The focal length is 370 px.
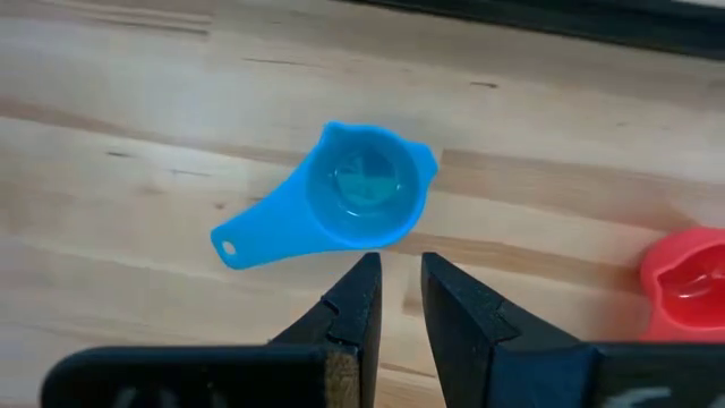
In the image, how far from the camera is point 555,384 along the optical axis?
4.3 cm

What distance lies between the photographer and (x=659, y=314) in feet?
0.684

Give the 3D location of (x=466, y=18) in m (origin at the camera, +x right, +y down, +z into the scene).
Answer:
(0.053, -0.102, 0.200)

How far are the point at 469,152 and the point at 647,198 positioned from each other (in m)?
0.111

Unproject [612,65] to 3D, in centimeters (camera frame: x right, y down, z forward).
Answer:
(13.5, -7.8, 20.2)

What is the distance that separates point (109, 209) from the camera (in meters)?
0.246

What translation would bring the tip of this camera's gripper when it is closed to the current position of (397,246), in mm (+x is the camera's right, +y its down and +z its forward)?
(7, 8, 129)

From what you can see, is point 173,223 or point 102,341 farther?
point 102,341

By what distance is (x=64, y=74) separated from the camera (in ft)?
0.736

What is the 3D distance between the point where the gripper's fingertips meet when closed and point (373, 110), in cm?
13.1

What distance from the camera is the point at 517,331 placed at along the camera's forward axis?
6.2 centimetres

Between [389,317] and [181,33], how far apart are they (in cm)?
22.0

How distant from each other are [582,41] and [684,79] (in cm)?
6.1

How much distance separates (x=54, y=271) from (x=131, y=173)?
101 millimetres

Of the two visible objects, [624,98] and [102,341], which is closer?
[624,98]

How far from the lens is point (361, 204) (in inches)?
8.34

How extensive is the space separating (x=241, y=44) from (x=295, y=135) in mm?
60

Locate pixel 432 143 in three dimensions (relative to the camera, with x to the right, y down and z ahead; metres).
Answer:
(0.037, -0.037, 0.220)

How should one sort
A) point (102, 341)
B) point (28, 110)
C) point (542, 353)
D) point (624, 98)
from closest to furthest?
1. point (542, 353)
2. point (624, 98)
3. point (28, 110)
4. point (102, 341)

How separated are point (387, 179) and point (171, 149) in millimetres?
141

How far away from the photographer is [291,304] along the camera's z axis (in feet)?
0.836

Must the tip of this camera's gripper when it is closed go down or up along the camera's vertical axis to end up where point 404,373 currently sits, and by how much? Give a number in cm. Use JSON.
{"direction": "down", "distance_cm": 10.2}

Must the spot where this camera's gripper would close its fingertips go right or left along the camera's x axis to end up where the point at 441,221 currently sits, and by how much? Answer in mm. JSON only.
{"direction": "right", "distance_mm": 35}

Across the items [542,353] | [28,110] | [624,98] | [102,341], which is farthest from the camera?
[102,341]

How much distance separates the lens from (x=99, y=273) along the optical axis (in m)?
0.259

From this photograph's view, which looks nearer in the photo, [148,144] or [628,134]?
[628,134]

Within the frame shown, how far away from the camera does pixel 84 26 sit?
0.709 ft
